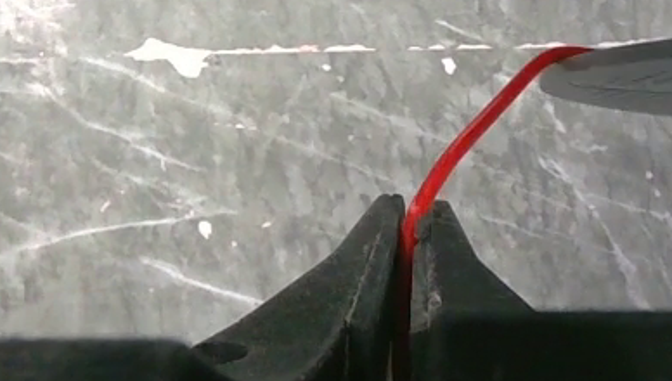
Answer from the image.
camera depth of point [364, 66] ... 0.368 metres
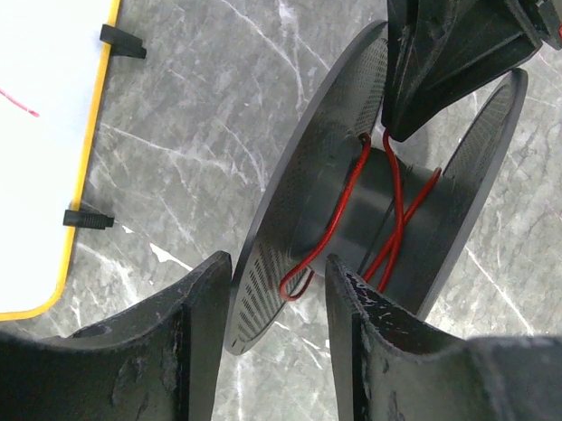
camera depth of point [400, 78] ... 0.190 metres
